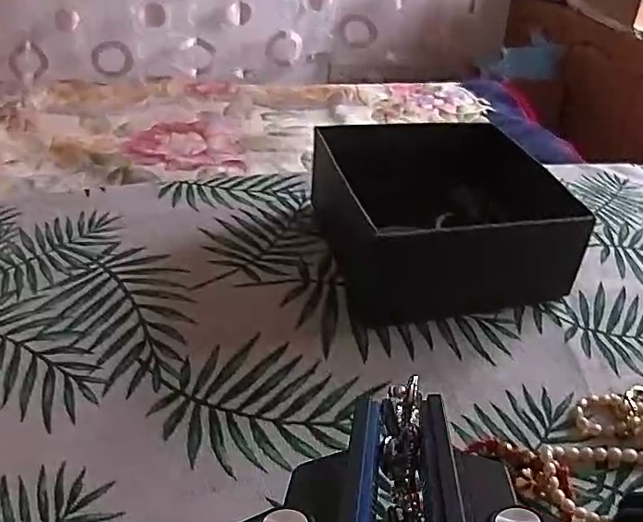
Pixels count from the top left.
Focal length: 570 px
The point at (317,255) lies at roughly 13 inches from the camera.
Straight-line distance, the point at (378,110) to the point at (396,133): 41 inches.
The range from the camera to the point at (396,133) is 14 inches.
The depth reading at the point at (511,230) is 11 inches.
